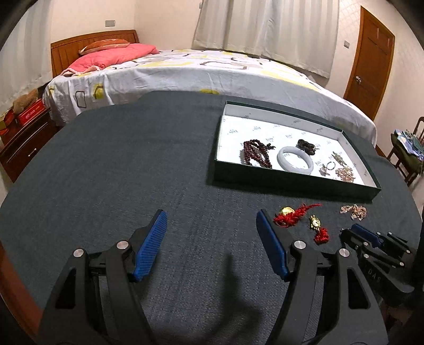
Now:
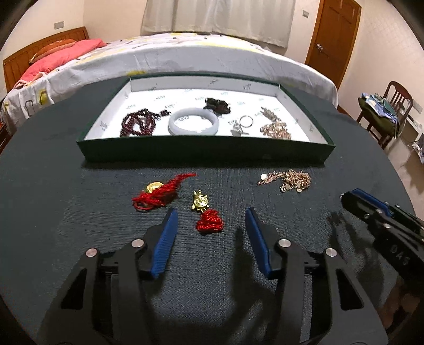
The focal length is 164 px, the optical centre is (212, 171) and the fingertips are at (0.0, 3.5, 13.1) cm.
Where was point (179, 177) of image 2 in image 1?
[309, 206]
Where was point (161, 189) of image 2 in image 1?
[295, 213]
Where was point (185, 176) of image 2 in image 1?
[312, 206]
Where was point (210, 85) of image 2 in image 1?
[293, 124]
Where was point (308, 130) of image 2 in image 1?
[363, 174]
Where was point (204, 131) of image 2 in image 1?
[305, 169]
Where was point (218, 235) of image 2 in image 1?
[325, 245]
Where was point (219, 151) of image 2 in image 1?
[317, 187]
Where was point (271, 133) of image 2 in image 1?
[342, 175]
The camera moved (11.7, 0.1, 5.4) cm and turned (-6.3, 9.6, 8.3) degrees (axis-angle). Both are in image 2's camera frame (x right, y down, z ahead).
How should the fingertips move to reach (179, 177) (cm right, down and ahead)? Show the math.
Match in image 1: (309, 206)
Lens distortion: too large to triangulate
Depth: about 13.5 cm
Right of the camera = (x - centre x) * depth / focal length = (179 - 212) * 13.5 / 164 = -2.7 cm
Down from the camera = (y - centre y) * depth / focal length = (177 - 171) * 13.5 / 164 = 0.5 cm
From the fingertips = (right, down, depth) - fingertips = (-2.7, 0.5, 13.5) - (0.0, 3.5, 13.1) = (-2.7, -3.0, 0.4) cm
Between the fingers? no
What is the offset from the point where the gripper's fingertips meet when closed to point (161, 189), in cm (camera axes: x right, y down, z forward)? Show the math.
Match in image 1: (295, 213)
Lens distortion: too large to triangulate
Depth: about 13.4 cm
Right of the camera = (x - centre x) * depth / focal length = (161 - 212) * 13.4 / 164 = -4.2 cm
Down from the camera = (y - centre y) * depth / focal length = (189 - 171) * 13.4 / 164 = 1.5 cm
From the fingertips = (right, down, depth) - fingertips = (-4.2, 1.5, 13.4) - (0.0, 3.5, 13.1) = (-4.2, -2.0, 0.3) cm
Between the fingers? maybe
